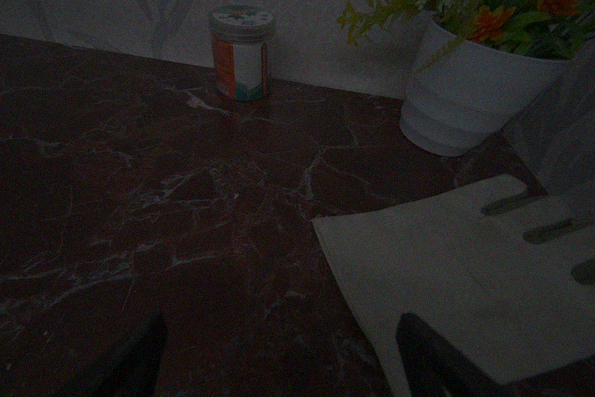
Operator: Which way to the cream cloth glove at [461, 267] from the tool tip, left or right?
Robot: Right.
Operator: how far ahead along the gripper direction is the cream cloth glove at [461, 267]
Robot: 3 inches.
